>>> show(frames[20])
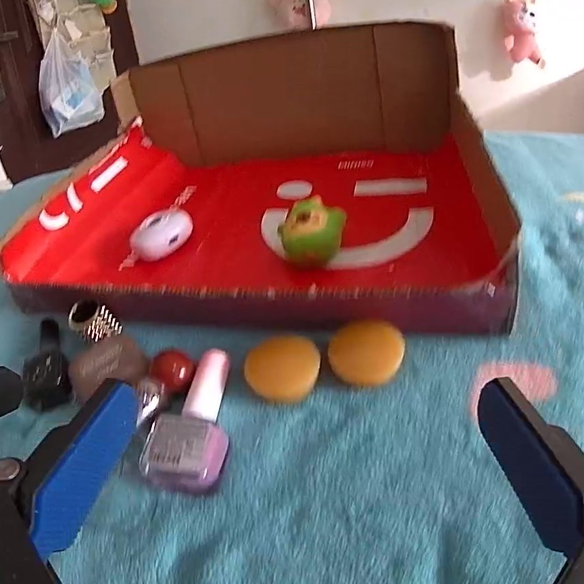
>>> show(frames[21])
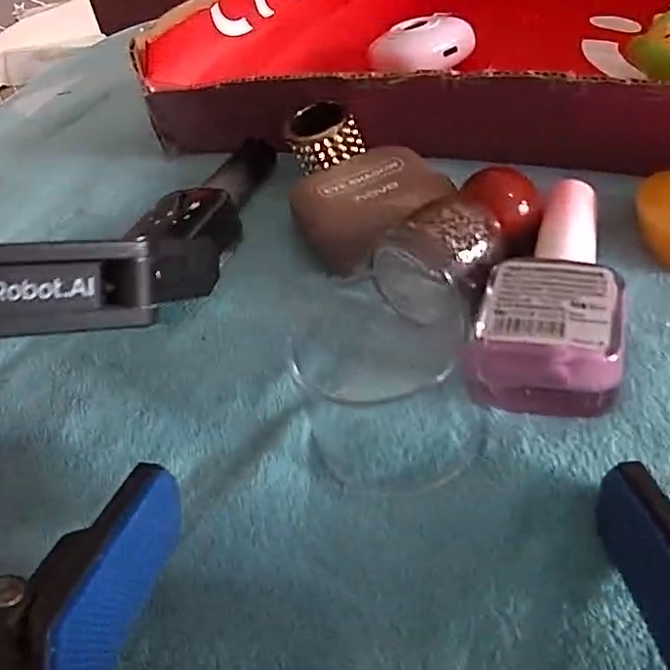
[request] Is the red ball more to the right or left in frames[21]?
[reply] right
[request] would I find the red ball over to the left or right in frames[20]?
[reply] left
